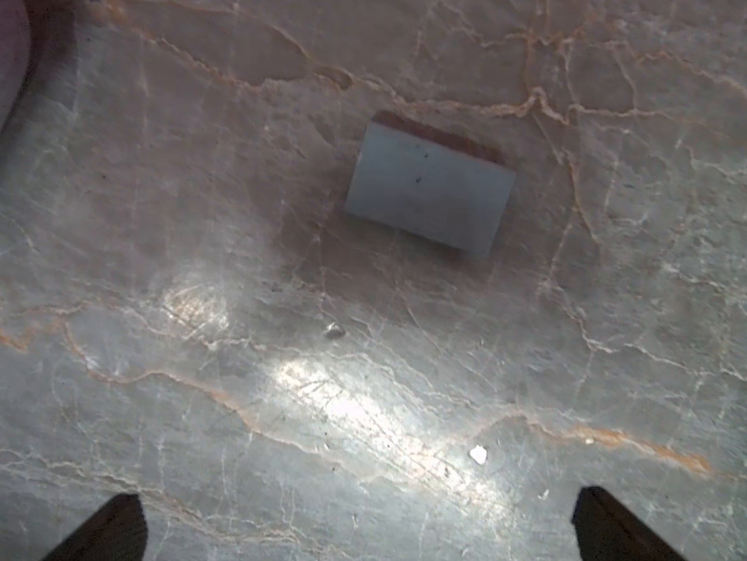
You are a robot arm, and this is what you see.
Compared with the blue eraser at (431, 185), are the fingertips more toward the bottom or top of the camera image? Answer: The fingertips are closer to the bottom edge than the blue eraser at (431, 185).
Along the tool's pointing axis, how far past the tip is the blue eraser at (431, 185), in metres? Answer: About 0.059 metres, forward only.
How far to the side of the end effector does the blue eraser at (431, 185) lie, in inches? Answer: It comes to 0.8 inches right.
